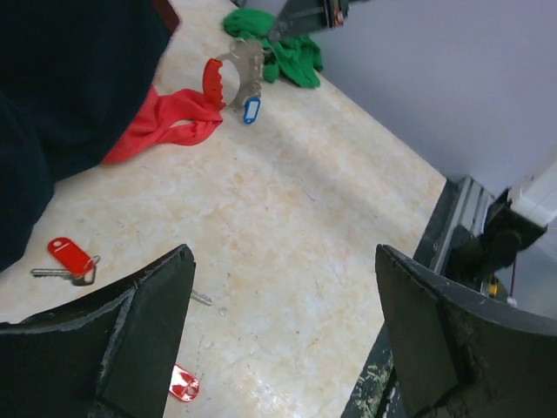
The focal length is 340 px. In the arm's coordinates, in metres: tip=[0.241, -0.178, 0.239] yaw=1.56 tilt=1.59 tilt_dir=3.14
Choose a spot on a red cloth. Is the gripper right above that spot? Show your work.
Red cloth: pixel (150, 130)
Spot straight below the gripper: (194, 382)
Error right in the picture: about -0.112 m
Error up in the picture: about 0.267 m
Picture right, in the arm's axes = (cos(yaw), sin(yaw)) = (cos(1.56), sin(1.56)) = (0.011, 1.000)
Picture up, in the arm's axes = (-sin(yaw), cos(yaw)) = (-1.000, 0.011)
Move = error right * picture right + error up * picture up = -0.112 * (0.011, 1.000) + 0.267 * (-1.000, 0.011) = (-0.268, -0.109) m
Goal = tip + move = (0.241, -0.178) + (-0.268, -0.109) = (-0.027, -0.287) m
Length of the move = sqrt((-0.268)^2 + (-0.109)^2) = 0.289 m
Lined up (within 0.02 m)? 0.289 >= 0.02, so no
